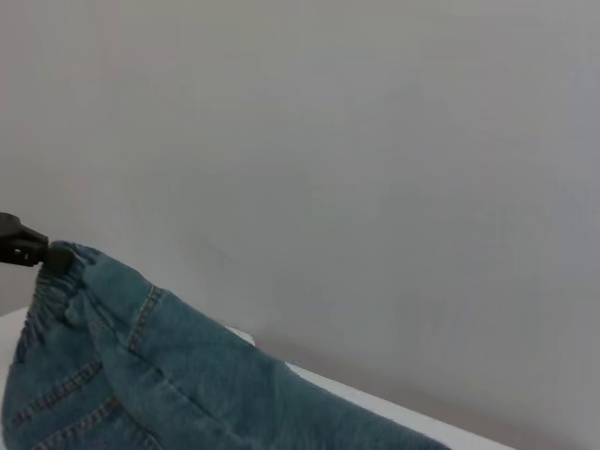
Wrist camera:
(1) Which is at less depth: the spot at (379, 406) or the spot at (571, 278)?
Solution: spot at (571, 278)
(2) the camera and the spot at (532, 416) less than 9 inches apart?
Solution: no
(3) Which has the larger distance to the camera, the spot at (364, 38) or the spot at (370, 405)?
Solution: spot at (370, 405)
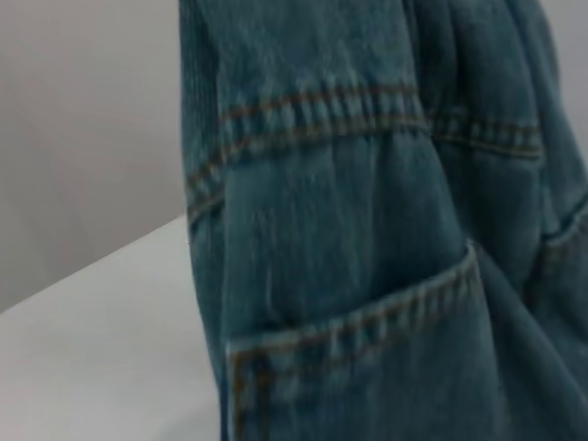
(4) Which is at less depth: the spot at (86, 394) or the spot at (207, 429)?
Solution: spot at (207, 429)
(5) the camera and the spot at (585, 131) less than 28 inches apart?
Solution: yes
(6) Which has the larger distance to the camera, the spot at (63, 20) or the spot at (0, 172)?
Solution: spot at (0, 172)
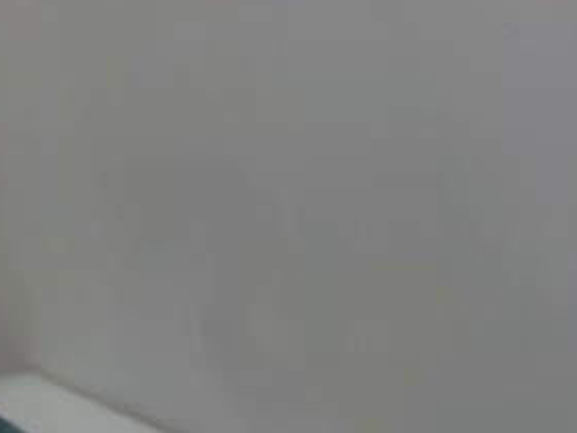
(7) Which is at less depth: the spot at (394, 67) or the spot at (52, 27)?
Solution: spot at (394, 67)
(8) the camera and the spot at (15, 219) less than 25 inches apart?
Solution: no
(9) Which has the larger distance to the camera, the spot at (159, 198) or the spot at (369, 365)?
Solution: spot at (159, 198)
